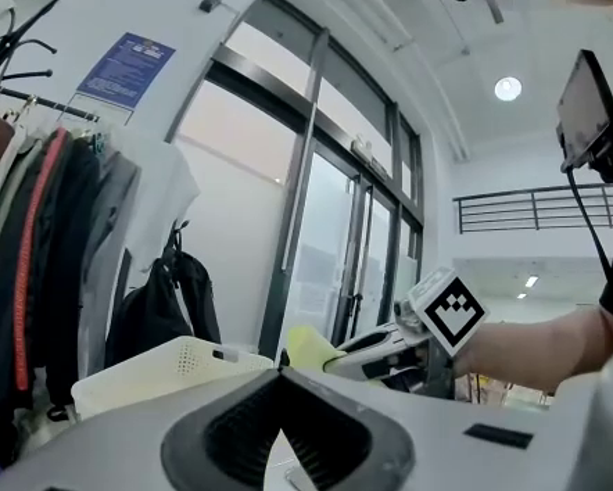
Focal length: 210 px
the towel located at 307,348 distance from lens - 0.231 metres.
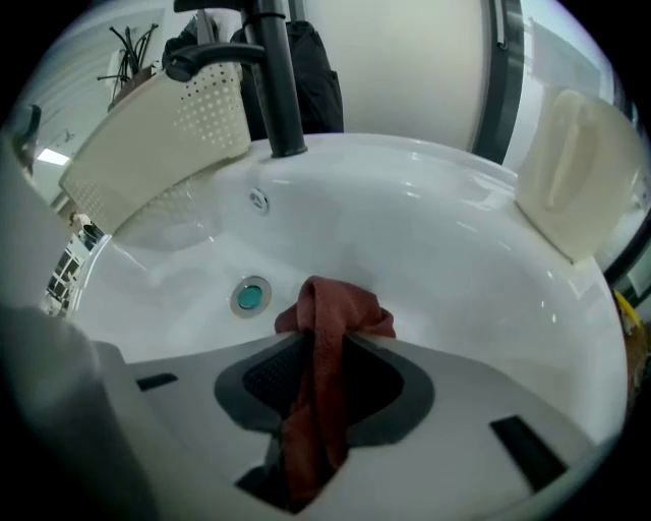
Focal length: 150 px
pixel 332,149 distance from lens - 0.144 metres.
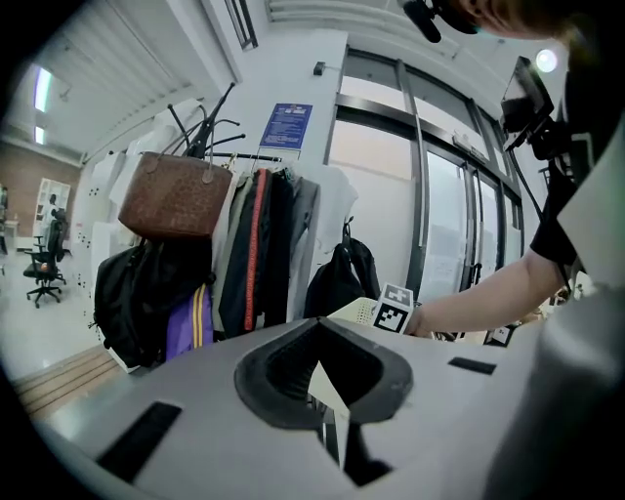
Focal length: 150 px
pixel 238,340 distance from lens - 0.072 metres.
